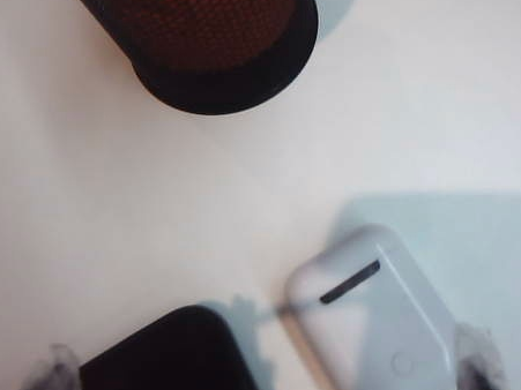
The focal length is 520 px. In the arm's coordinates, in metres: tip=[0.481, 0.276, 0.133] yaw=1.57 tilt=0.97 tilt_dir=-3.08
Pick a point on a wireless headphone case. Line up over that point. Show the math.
Wireless headphone case: at (374, 322)
Where the gripper would land: (311, 384)
Gap right in the picture ≈ 0.022 m
Gap up in the picture ≈ 0.017 m
Picture right, in the arm's axes = (cos(yaw), sin(yaw)) = (cos(1.57), sin(1.57)) = (0.001, 1.000)
Picture up, in the arm's axes = (-sin(yaw), cos(yaw)) = (-1.000, 0.001)
Move = gap right · picture right + gap up · picture up = 0.022 · (0.001, 1.000) + 0.017 · (-1.000, 0.001) = (-0.017, 0.022) m
New position = tip + move = (0.481, 0.276) + (-0.017, 0.022) = (0.464, 0.298) m
Distance to move = √((-0.017)² + 0.022²) = 0.028 m
Lined up before the move (within 0.02 m)? 0.028 ≥ 0.02, so no
